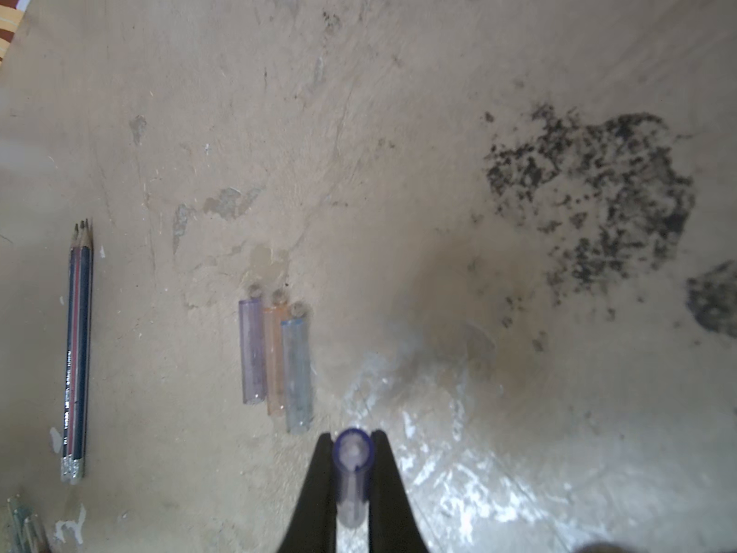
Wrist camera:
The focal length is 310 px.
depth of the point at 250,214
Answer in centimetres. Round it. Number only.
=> 15
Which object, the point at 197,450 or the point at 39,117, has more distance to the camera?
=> point at 39,117
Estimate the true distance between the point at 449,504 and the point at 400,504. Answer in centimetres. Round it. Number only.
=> 7
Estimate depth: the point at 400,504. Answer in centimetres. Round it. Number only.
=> 7
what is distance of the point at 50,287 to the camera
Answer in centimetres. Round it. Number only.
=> 24
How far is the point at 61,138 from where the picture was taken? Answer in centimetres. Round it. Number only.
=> 22
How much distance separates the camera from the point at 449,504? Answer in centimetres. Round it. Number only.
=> 12
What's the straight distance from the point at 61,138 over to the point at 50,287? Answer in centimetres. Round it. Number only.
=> 11
